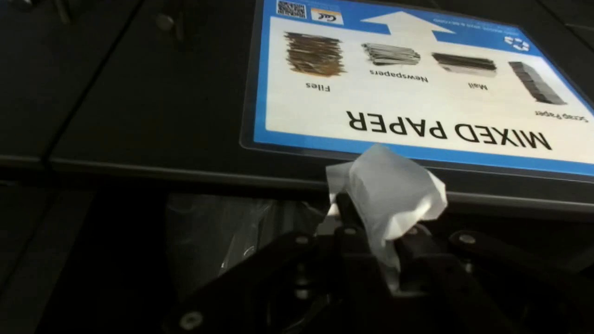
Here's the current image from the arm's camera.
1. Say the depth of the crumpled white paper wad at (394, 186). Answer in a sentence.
That's 14.6 centimetres.
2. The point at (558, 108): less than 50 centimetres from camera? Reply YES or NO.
YES
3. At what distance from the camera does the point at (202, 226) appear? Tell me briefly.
Around 26.4 centimetres.
